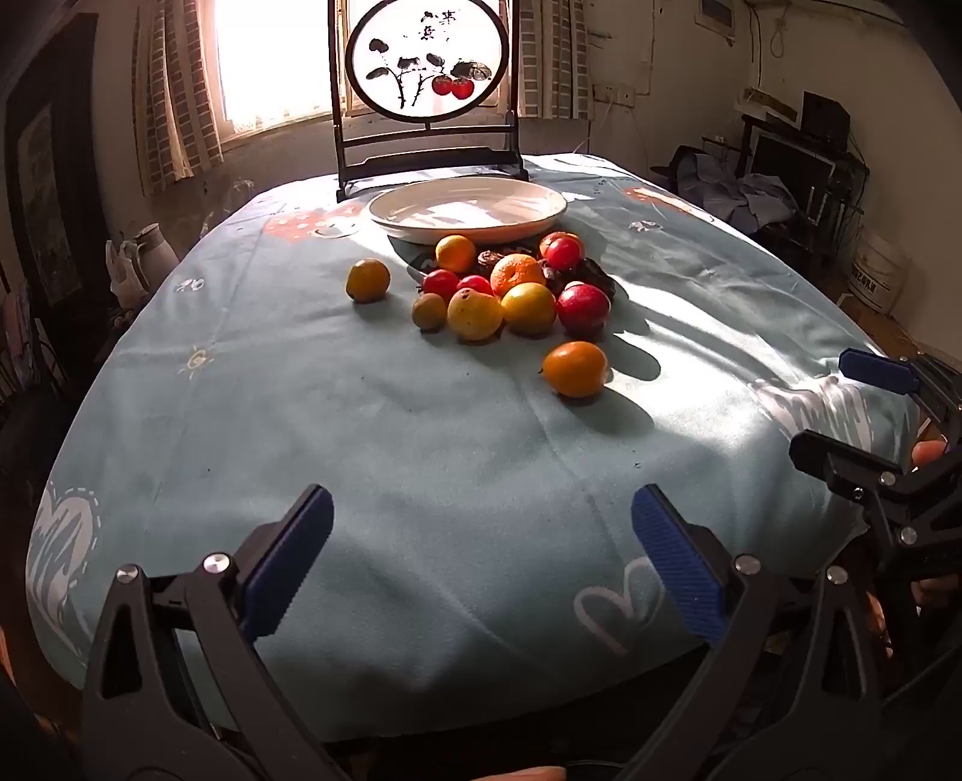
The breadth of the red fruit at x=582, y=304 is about 3.9 cm.
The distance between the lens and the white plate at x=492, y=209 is 47.1 cm.
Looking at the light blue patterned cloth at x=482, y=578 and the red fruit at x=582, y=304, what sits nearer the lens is the light blue patterned cloth.
